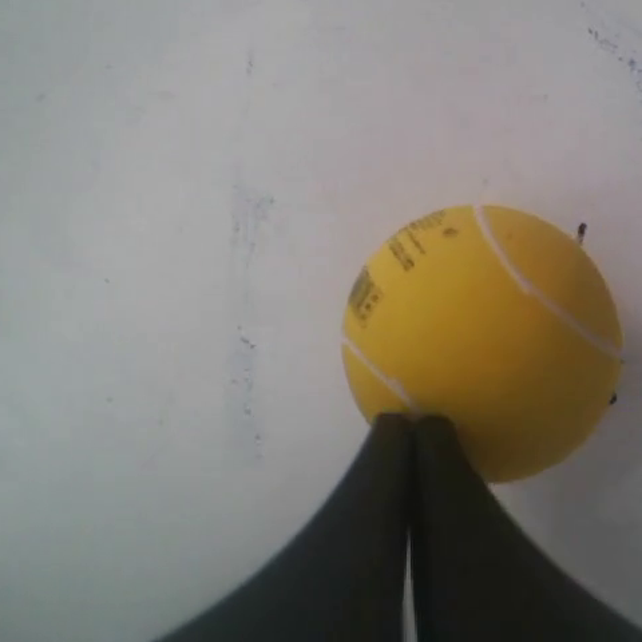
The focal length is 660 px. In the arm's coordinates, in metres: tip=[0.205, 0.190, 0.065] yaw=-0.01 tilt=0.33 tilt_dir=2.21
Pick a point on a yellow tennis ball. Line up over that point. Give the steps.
Yellow tennis ball: at (482, 321)
Where the gripper would land: (451, 390)
Offset right in the picture ≈ 0.012 m
Offset up in the picture ≈ 0.027 m
Picture right, in the arm's axes = (cos(yaw), sin(yaw)) = (cos(-0.01), sin(-0.01)) = (1.000, -0.010)
Picture up, in the arm's axes = (-sin(yaw), cos(yaw)) = (0.010, 1.000)
Move = offset right · picture right + offset up · picture up = 0.012 · (1.000, -0.010) + 0.027 · (0.010, 1.000) = (0.012, 0.027) m
Target = tip + move = (0.205, 0.190) + (0.012, 0.027) = (0.217, 0.217) m
Distance to move = √(0.012² + 0.027²) = 0.030 m
Already lined up (within 0.02 m)? 0.030 ≥ 0.02, so no
